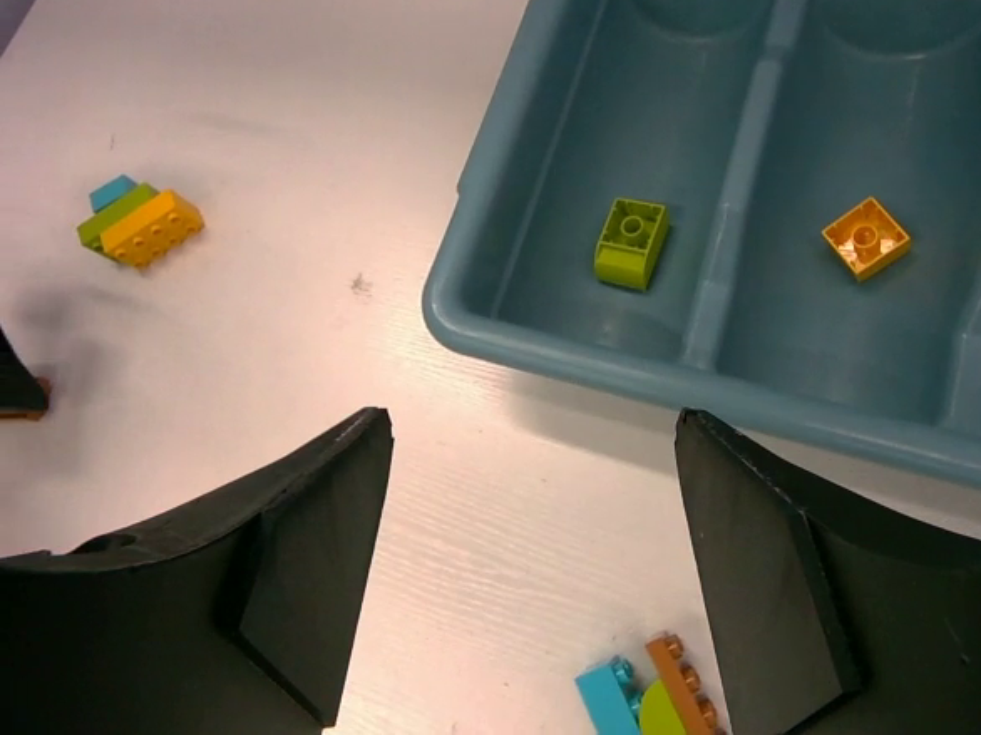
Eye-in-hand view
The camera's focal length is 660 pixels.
Operator: If the gripper stays where it is, which is farther from its fingertips, the tray near [754, 82] or the small cyan-blue plastic toy brick near [608, 692]?
Robot: tray
Operator: In the camera image, which side of the yellow brick near [154, 228] is the hand on: right or left?
Robot: right
Operator: Starting from the yellow brick near [154, 228], which way in the image do you go to reach the tray near [754, 82]: up or down?
Robot: up
Operator: Against the yellow brick near [154, 228], is the small cyan-blue plastic toy brick near [608, 692] farther from or nearer to the camera? Reply farther or closer.
Robot: closer
